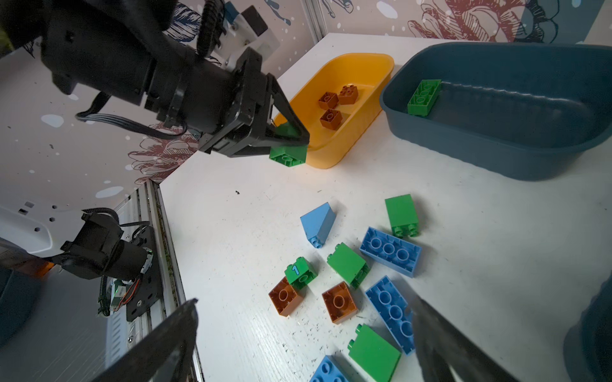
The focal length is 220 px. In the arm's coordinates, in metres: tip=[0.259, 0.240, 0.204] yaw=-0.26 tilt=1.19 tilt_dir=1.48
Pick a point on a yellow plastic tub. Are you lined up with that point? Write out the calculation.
Yellow plastic tub: at (331, 158)
Where the gripper would land, going straight down: (366, 345)
Offset right in the image ≈ -0.013 m
Offset up in the image ≈ 0.249 m
Image right, in the arm's axes = (cos(yaw), sin(yaw)) = (cos(-0.26), sin(-0.26)) = (0.966, -0.257)
Image up, in the arm's axes = (-sin(yaw), cos(yaw)) = (0.257, 0.966)
Move = offset right · image right + offset up · image up = -0.013 · (0.966, -0.257) + 0.249 · (0.257, 0.966) = (0.051, 0.244) m
New position = tip + move = (0.259, 0.240) + (0.051, 0.244) = (0.310, 0.484) m
Length of the move = √(0.051² + 0.244²) = 0.249 m
Lined up (within 0.02 m)? 0.249 ≥ 0.02, so no
